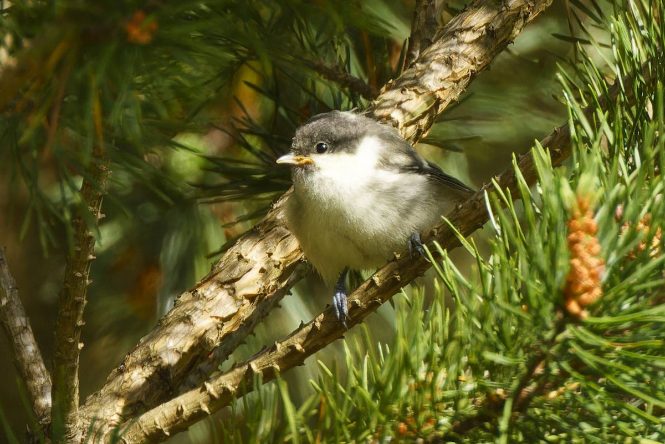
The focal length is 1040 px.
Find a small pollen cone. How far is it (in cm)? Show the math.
Position in the image: (583, 261)
Opposite edges: (582, 317), (584, 197)
Apparent span = √((584 - 582)² + (317 - 197)²) = 120 px
True span ≈ 3.5 cm
Distance from the camera = focal length · true span / apparent span = 1040 · 3.5 / 120 = 30.3 cm
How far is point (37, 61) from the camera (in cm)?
30.2
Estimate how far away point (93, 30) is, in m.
0.308
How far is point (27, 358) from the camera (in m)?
0.410
